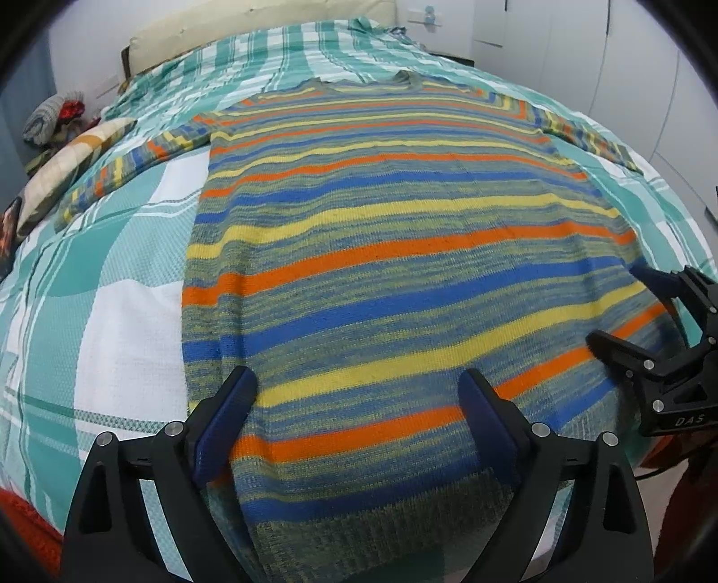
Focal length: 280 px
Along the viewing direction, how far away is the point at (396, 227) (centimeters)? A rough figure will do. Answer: 13 cm.
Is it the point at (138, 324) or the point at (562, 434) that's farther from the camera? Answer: The point at (138, 324).
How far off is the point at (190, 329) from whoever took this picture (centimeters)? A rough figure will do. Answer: 11 cm.
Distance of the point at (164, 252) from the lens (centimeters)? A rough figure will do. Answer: 14 cm.
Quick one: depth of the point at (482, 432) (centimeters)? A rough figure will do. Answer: 8 cm.
